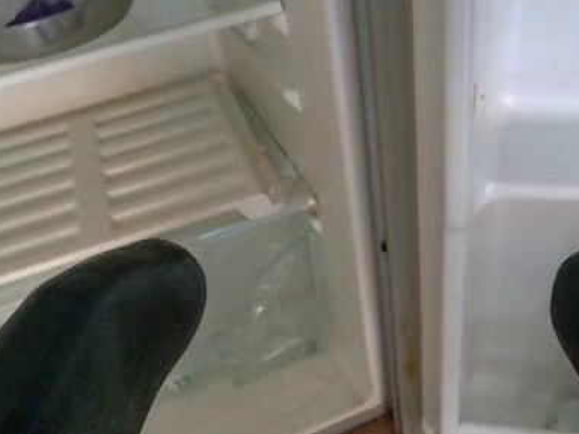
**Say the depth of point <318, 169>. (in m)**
0.458 m

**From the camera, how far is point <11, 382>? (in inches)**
2.4 in

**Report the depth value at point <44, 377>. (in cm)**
6.3 cm

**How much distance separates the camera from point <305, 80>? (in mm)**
418 mm

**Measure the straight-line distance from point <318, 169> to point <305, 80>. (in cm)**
7.1 cm

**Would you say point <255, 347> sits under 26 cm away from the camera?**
no

